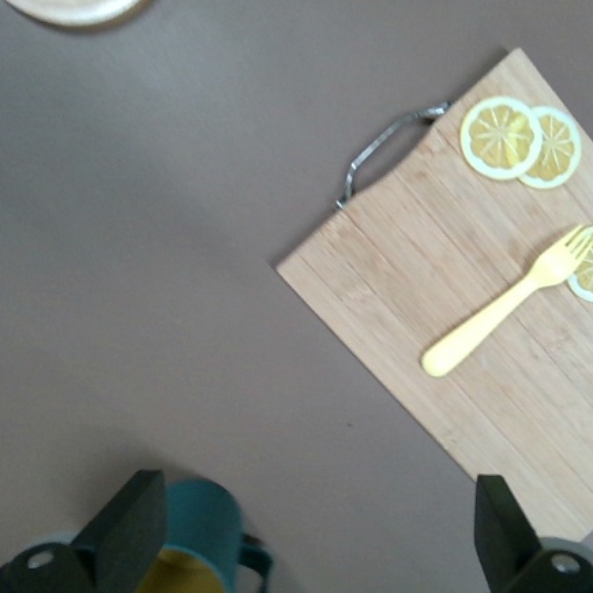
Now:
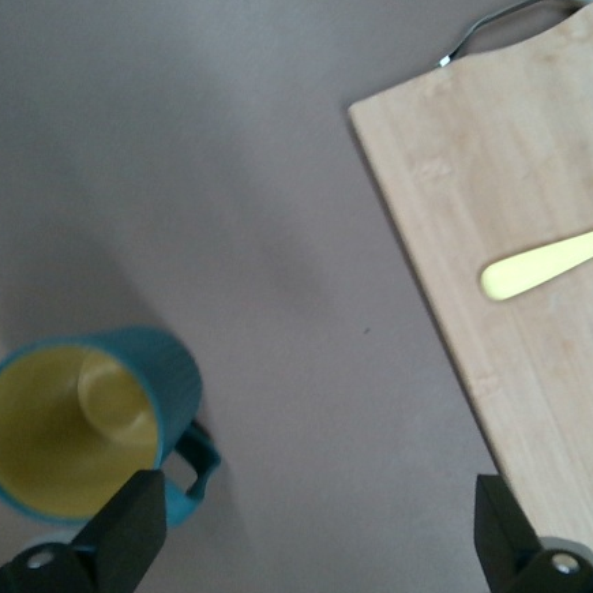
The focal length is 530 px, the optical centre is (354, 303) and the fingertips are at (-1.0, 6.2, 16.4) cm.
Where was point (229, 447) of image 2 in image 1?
[278, 544]
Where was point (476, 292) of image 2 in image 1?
[422, 374]
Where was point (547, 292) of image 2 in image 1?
[477, 355]
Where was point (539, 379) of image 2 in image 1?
[491, 421]
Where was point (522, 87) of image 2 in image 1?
[407, 205]
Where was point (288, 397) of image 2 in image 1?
[309, 494]
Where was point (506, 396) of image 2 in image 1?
[470, 441]
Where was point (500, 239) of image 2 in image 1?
[428, 328]
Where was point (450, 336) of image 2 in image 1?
[413, 413]
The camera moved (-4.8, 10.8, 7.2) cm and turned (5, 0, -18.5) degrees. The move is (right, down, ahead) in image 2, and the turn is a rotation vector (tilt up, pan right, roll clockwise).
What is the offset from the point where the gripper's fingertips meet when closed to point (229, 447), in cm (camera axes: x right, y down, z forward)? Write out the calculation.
Match in image 1: (278, 544)
Lens distortion: small
Without the rotation = (278, 544) rotated by (-5, 0, 18.5) degrees = (192, 563)
Parallax in y = 563 - 447 = 116 px
Pixels from centre = 563 - 303 = 260 px
Depth = (focal length * move down - pixels from centre * move ahead) / parallax = (530 * 10.8 - 260 * 7.2) / 116 = (5724 - 1872) / 116 = 3852 / 116 = 33.2 cm
Right of the camera = (x - centre x) * depth / focal length = (229 - 354) * 33.2 / 530 = -7.8 cm
Down from the camera = (y - centre y) * depth / focal length = (447 - 303) * 33.2 / 530 = 9.0 cm
From the fingertips = (right, down, depth) - fingertips = (-7.8, 9.0, 33.2) - (-1.0, 6.2, 16.4) = (-6.8, 2.8, 16.8) cm
Would the fingertips close on that exact spot? no
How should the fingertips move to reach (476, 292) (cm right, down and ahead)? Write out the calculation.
Match in image 1: (422, 374)
Lens distortion: small
Without the rotation = (422, 374) rotated by (-5, 0, 18.5) degrees = (389, 439)
Parallax in y = 439 - 292 = 147 px
Pixels from centre = 439 - 303 = 136 px
Depth = (focal length * move down - pixels from centre * move ahead) / parallax = (530 * 10.8 - 136 * 7.2) / 147 = (5724 - 979.2) / 147 = 4744.8 / 147 = 32.3 cm
Right of the camera = (x - centre x) * depth / focal length = (476 - 354) * 32.3 / 530 = 7.4 cm
Down from the camera = (y - centre y) * depth / focal length = (292 - 303) * 32.3 / 530 = -0.7 cm
From the fingertips = (right, down, depth) - fingertips = (7.4, -0.7, 32.3) - (-1.0, 6.2, 16.4) = (8.4, -6.9, 15.9) cm
Would the fingertips close on that exact spot? no
